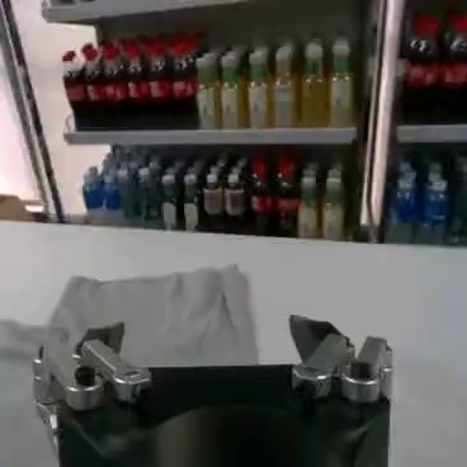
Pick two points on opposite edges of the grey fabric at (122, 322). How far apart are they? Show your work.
Real size ≈ 17.5 cm
Edge pixels: (50, 327), (250, 314)
Apparent size = √((250 - 50)² + (327 - 314)²) = 200 px
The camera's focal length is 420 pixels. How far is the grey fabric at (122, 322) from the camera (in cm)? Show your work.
Depth = focal length × real size / apparent size = 420 × 17.5 / 200 = 36.8 cm
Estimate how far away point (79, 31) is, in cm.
182.0
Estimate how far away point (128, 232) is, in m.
0.52
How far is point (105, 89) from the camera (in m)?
1.26
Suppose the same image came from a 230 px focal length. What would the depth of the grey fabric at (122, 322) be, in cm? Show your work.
Depth = focal length × real size / apparent size = 230 × 17.5 / 200 = 20.1 cm
